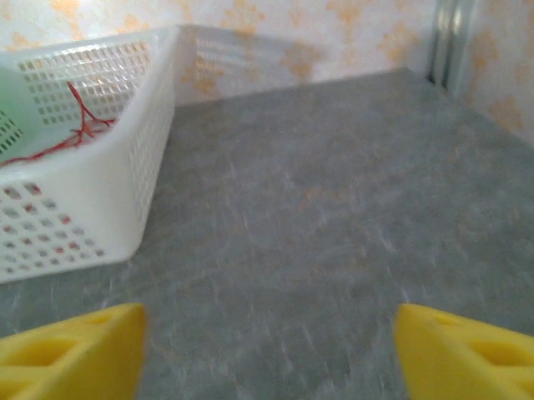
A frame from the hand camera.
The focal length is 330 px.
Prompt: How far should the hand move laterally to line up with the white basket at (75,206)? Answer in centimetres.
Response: The horizontal offset in the image from the tool tip to the white basket at (75,206) is 10.8 centimeters to the left.

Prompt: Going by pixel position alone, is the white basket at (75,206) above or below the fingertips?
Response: In the photo, the white basket at (75,206) is above the fingertips.

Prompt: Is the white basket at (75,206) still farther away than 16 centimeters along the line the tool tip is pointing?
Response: No.

